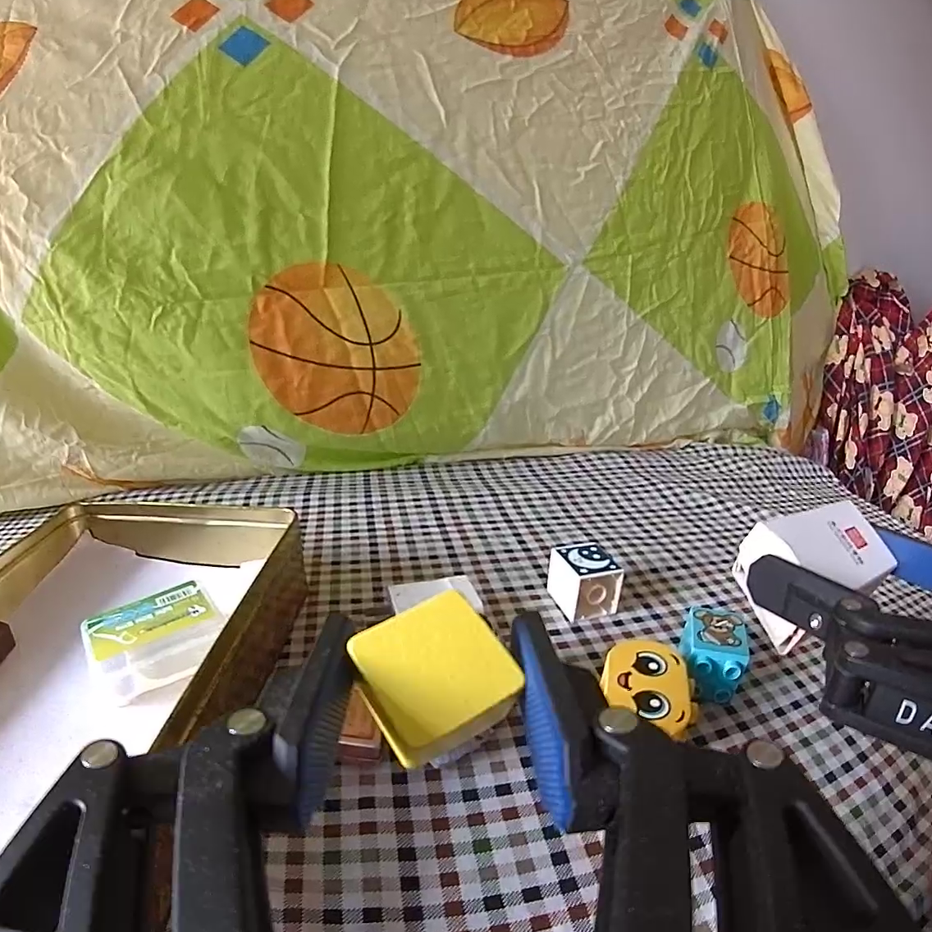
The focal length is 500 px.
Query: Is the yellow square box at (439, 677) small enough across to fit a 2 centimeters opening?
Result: nope
